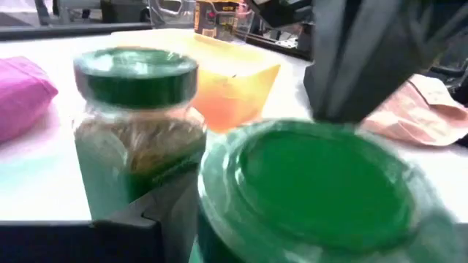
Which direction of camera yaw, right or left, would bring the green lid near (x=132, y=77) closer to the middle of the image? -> left
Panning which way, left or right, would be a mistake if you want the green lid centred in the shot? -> right
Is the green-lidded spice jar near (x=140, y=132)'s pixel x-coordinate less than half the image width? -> yes
